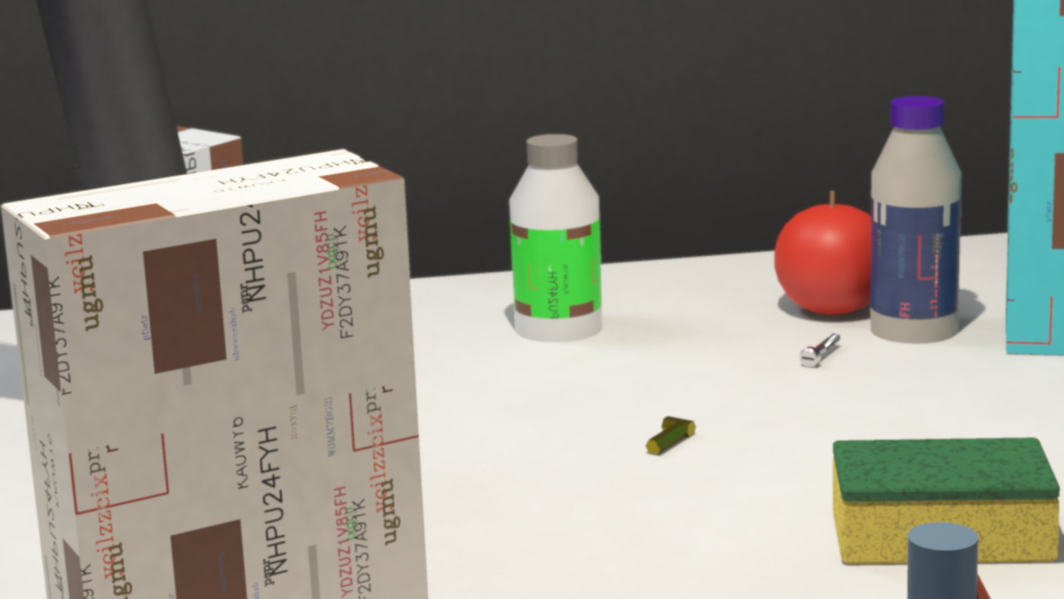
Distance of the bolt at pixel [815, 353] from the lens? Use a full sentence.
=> The distance between the lens and the bolt at pixel [815, 353] is 124.9 cm.
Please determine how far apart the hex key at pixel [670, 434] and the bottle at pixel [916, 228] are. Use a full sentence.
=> In the real scene, the hex key at pixel [670, 434] and the bottle at pixel [916, 228] are separated by 22.4 cm, point to point.
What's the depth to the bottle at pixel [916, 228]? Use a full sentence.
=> The distance between the camera and the bottle at pixel [916, 228] comes out to 126.5 cm.
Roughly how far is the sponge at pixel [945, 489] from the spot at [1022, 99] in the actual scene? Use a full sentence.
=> The distance from the sponge at pixel [945, 489] to the spot at [1022, 99] is 31.7 cm.
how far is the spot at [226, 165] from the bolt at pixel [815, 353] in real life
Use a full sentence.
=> The 3D distance between the bolt at pixel [815, 353] and the spot at [226, 165] comes to 36.8 cm.
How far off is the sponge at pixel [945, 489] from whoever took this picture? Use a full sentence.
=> In camera coordinates, the sponge at pixel [945, 489] has a depth of 98.3 cm.
